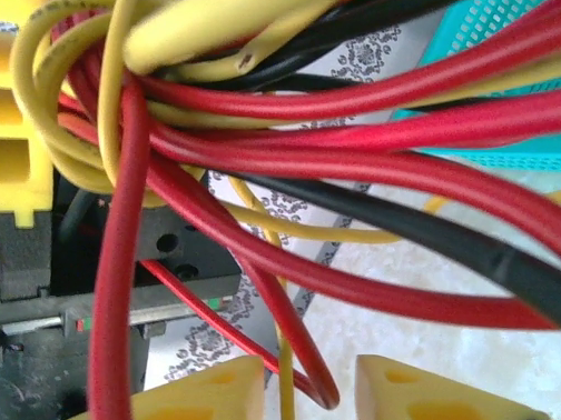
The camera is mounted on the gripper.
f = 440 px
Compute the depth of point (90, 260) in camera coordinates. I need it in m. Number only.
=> 0.118
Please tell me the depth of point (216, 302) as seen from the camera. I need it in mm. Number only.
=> 134
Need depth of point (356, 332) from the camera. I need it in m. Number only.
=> 0.485
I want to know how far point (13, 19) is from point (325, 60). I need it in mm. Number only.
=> 578
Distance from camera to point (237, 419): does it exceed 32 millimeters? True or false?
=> true
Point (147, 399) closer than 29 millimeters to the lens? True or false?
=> false
